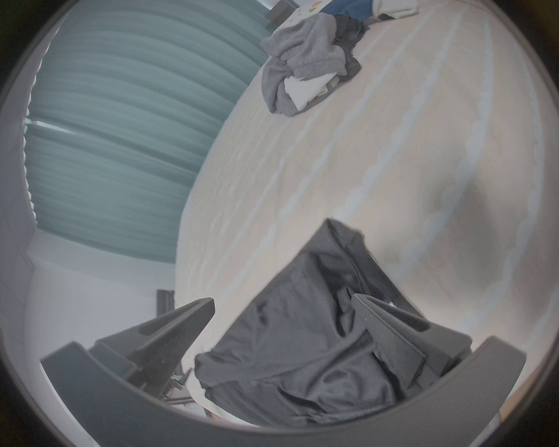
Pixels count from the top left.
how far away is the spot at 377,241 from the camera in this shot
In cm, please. 12.4 centimeters
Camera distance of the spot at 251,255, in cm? 26.3 centimeters
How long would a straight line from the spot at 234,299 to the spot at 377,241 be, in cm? 27.5 centimeters
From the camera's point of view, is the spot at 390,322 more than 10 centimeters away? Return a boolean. False
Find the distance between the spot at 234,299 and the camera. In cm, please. 27.9 centimeters
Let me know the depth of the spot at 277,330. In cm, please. 17.5 centimeters
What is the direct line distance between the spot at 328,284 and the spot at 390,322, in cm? 9.3 centimeters
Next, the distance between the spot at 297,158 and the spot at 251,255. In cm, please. 18.4 centimeters
